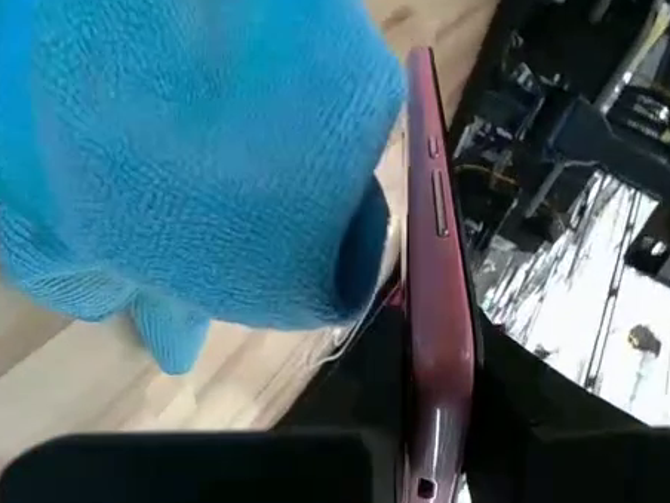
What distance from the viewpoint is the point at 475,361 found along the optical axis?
74 mm

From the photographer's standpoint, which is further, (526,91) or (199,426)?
(526,91)

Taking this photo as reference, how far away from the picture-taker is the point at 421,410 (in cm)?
7.2

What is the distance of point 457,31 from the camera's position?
417 mm

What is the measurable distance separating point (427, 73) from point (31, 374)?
173 mm

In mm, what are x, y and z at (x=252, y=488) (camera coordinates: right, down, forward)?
(-6, 17, 36)

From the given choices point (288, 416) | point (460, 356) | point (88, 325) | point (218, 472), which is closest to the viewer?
point (218, 472)

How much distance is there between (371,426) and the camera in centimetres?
5.7

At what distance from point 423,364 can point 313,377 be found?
2.185 feet

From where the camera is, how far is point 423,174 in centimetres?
10.4

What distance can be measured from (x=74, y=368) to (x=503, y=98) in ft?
1.799

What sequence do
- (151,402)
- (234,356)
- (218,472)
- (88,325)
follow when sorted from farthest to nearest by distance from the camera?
(234,356) > (151,402) > (88,325) > (218,472)

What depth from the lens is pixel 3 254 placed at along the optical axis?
0.423ft

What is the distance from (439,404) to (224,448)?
44mm

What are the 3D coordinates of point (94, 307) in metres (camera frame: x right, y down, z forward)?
(-0.078, 0.018, 0.166)

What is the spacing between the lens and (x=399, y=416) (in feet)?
0.204

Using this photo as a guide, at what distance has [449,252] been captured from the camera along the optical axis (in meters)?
0.086

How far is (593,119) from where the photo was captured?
542 mm

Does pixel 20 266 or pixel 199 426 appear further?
pixel 199 426

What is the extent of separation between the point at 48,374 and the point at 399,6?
25.8cm

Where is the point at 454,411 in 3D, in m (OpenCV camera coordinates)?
(0.018, 0.024, 0.072)

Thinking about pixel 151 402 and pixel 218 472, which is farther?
pixel 151 402
